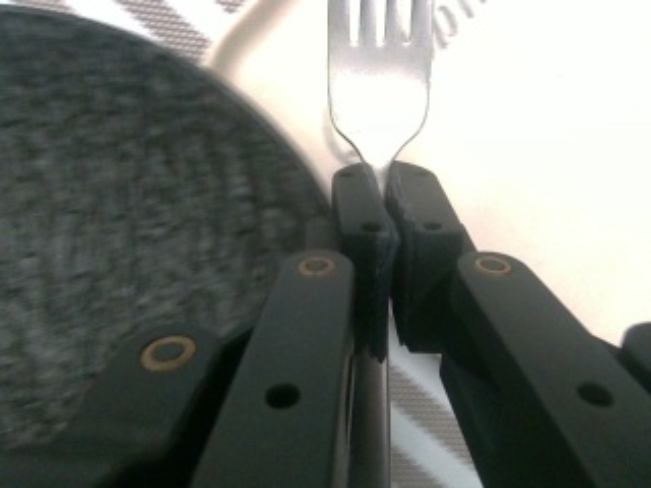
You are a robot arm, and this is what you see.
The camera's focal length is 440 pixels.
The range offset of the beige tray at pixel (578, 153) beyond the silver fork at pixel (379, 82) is 0.049 meters.
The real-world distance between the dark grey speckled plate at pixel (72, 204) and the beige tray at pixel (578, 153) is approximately 0.175 meters.
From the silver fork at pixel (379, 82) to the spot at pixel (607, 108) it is 0.107 meters.
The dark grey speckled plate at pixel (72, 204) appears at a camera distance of 0.136 meters.
